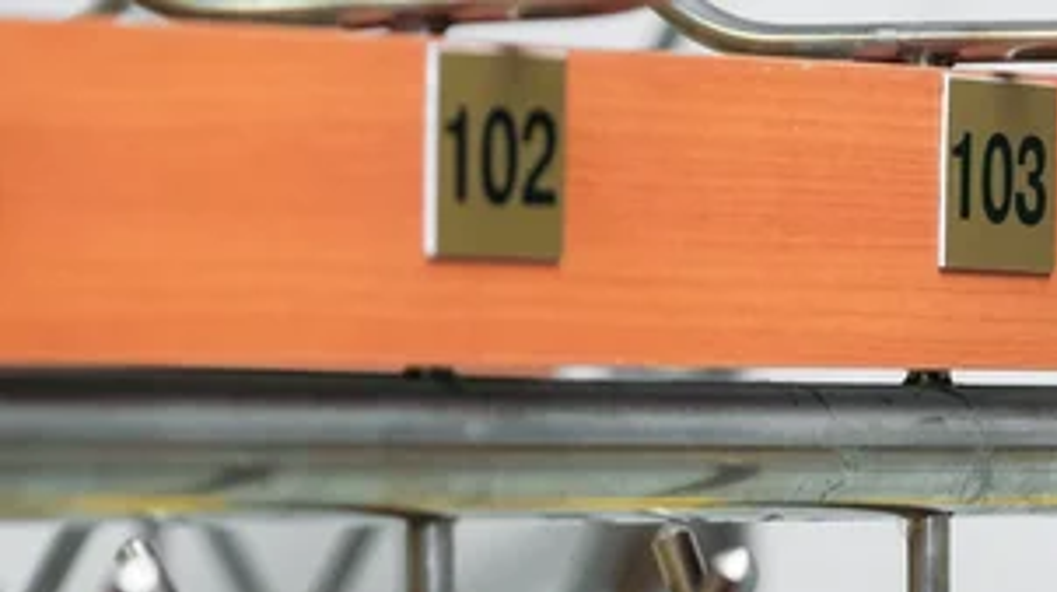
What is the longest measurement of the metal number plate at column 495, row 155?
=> That's around 1.1 in.
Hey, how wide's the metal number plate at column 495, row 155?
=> Around 0.7 in across.
